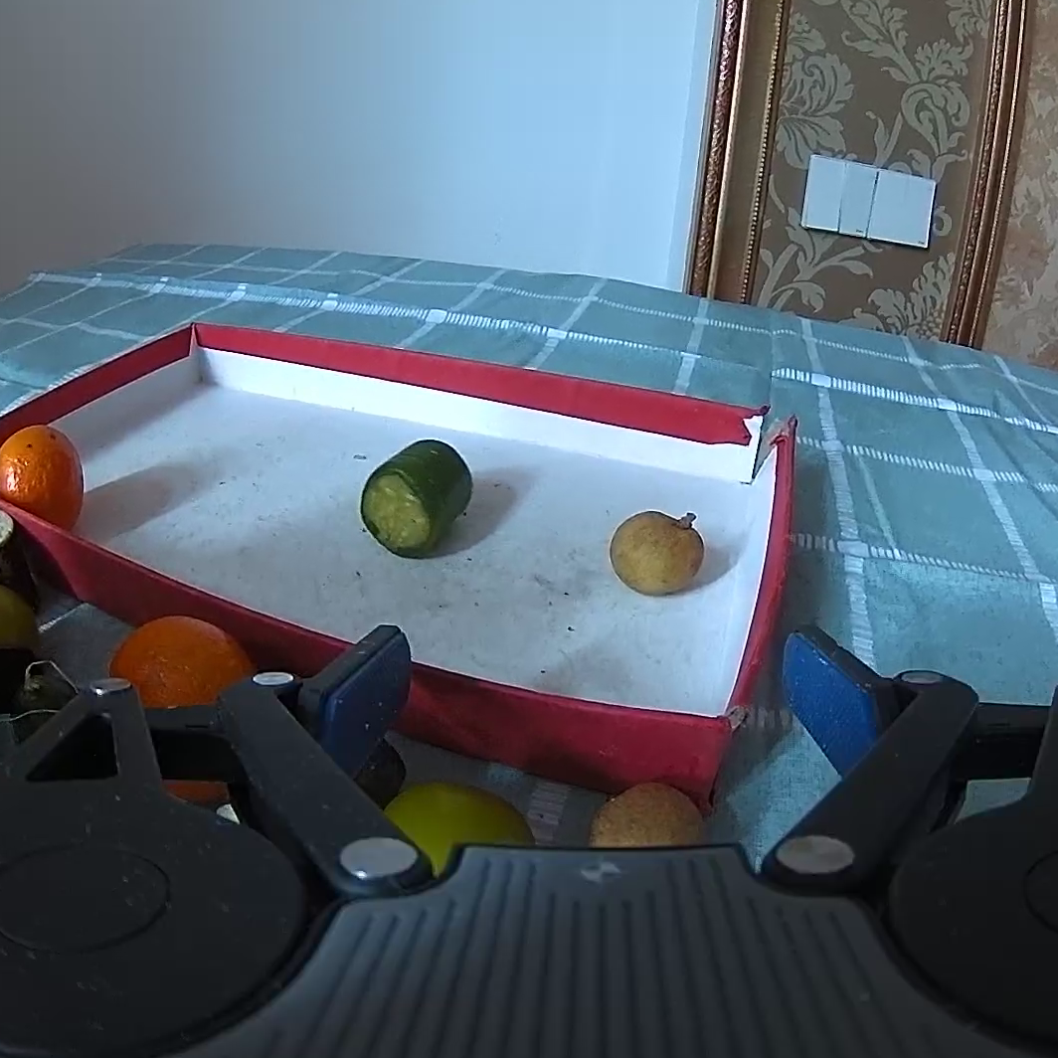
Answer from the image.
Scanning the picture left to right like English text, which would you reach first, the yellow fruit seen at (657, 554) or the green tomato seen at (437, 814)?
the green tomato
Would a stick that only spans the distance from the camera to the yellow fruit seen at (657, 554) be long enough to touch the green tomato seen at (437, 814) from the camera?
yes
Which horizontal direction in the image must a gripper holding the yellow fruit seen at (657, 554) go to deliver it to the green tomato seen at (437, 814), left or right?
left
